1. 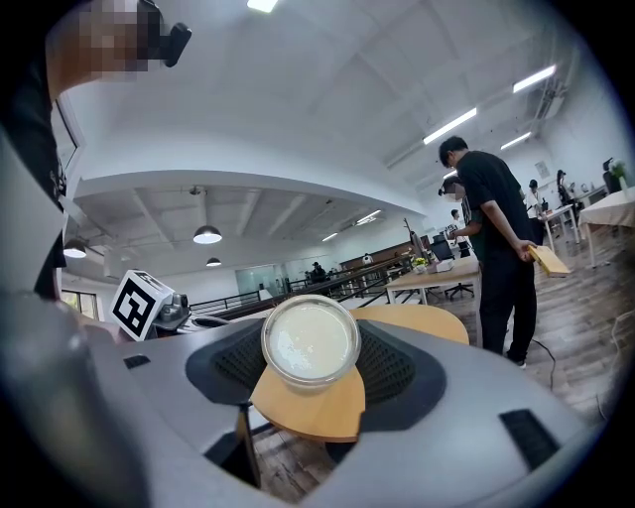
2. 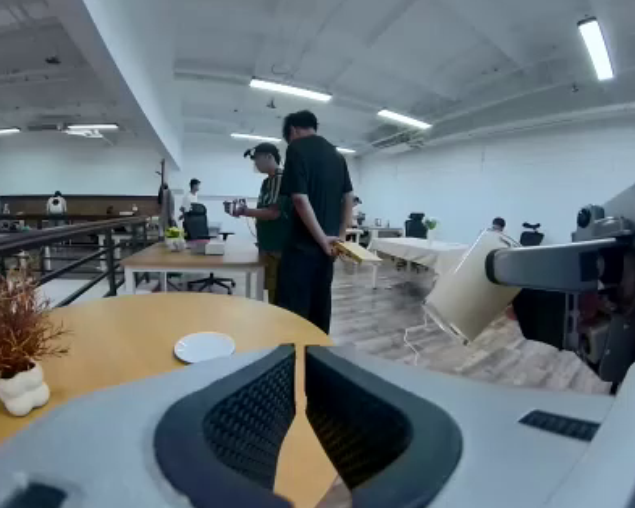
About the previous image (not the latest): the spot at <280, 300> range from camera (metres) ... 1.16
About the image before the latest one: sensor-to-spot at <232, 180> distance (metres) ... 1.25
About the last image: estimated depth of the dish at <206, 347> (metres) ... 0.58
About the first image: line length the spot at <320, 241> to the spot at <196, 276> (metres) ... 5.64
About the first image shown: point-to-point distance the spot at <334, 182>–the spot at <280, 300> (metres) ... 1.68
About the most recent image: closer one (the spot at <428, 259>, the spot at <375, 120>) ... spot at <428, 259>
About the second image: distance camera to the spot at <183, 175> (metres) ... 5.75
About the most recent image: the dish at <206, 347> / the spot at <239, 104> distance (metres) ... 5.41
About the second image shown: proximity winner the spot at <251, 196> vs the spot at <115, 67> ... spot at <115, 67>
